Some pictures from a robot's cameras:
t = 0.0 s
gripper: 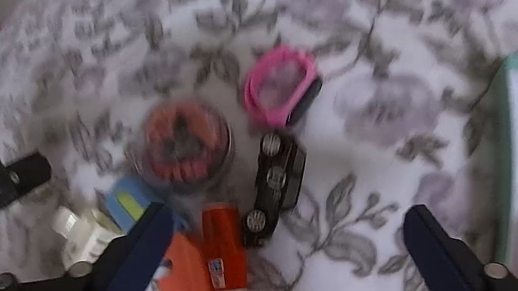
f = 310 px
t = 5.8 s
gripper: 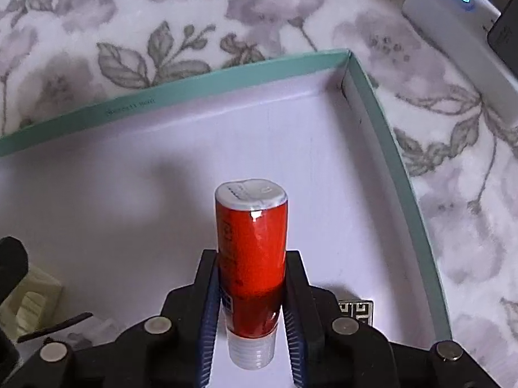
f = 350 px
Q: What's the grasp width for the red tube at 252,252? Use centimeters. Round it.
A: 2
